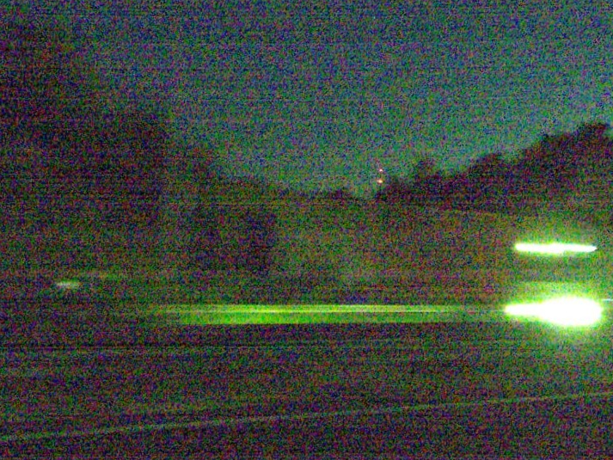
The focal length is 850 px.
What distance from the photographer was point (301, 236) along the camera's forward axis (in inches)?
1702

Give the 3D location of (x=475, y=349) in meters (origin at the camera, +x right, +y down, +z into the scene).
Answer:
(2.84, 1.96, 14.51)

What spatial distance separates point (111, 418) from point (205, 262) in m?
30.8

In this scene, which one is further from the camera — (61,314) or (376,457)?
(61,314)

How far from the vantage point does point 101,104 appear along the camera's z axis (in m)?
35.3

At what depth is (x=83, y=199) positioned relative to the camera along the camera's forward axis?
35323 mm

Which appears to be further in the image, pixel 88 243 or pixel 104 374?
pixel 88 243

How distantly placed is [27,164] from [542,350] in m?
25.5

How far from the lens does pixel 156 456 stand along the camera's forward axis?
745 cm

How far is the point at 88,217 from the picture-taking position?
34480 mm

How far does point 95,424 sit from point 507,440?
4.39 metres

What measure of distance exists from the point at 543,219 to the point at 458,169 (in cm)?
2692

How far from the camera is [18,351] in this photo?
1029 cm

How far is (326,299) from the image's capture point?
36797 mm

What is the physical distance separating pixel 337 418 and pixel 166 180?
3138 cm

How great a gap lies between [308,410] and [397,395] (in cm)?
240

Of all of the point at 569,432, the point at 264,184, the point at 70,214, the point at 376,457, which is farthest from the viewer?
the point at 264,184

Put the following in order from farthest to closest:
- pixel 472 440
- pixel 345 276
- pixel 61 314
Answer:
pixel 345 276 → pixel 61 314 → pixel 472 440

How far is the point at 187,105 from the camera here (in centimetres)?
3387

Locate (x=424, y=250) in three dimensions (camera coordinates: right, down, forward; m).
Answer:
(6.54, 1.18, 48.22)

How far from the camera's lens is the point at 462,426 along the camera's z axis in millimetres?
9562

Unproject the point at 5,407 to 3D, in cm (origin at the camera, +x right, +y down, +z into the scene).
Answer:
(-350, 197, 950)

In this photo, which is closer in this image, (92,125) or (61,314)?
(61,314)
